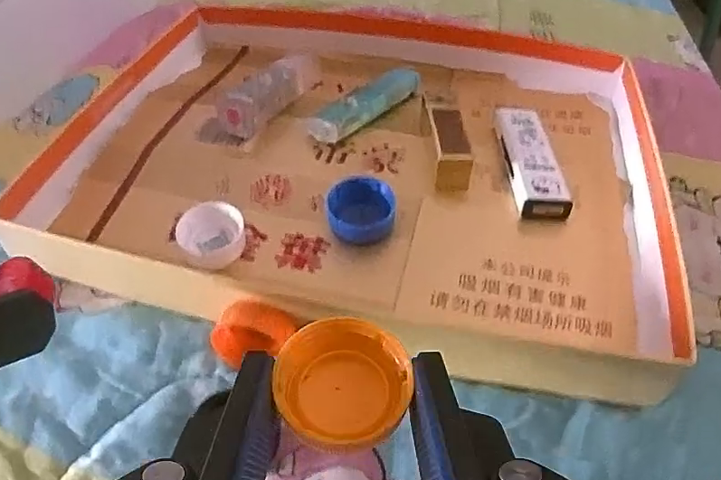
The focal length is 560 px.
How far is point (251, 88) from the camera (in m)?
0.293
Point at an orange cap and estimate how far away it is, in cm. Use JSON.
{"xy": [339, 377], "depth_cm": 11.8}
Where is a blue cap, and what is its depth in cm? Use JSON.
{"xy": [359, 202], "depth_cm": 25.4}
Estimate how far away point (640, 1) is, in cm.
47.8
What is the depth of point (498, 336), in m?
0.176
